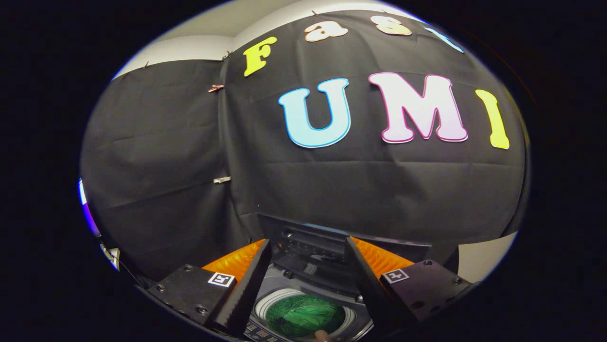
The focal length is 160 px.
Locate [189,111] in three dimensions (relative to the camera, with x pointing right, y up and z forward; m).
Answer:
(-0.712, 0.455, 0.650)

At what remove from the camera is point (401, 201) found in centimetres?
49.3

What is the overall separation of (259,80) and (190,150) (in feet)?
1.936

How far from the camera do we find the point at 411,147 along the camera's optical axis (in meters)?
0.437

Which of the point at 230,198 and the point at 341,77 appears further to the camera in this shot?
the point at 230,198

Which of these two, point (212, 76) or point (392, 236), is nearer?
point (392, 236)

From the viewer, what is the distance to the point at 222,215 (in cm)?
84.9

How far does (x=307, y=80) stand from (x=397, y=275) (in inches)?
28.93

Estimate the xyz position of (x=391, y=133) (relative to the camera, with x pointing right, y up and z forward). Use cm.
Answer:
(29.1, 17.3, 45.9)

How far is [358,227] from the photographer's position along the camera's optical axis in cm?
59.7

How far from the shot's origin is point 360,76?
0.446 meters

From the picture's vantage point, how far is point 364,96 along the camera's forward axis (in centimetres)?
46.6

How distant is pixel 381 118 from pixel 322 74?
325mm

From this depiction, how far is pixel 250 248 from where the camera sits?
0.124 meters

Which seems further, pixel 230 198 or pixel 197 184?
pixel 230 198

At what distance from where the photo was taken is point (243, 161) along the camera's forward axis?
81.6 centimetres

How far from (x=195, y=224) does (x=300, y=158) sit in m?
0.762
